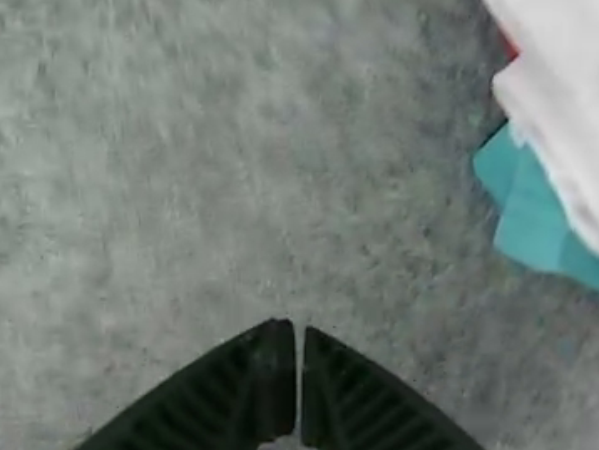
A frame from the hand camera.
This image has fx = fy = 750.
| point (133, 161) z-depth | 23.0 centimeters. |
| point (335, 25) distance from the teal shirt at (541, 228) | 8.0 centimeters. |
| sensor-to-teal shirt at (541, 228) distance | 19.3 centimeters. |
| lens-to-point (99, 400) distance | 26.0 centimeters. |
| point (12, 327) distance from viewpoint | 25.2 centimeters. |
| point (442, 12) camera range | 21.0 centimeters. |
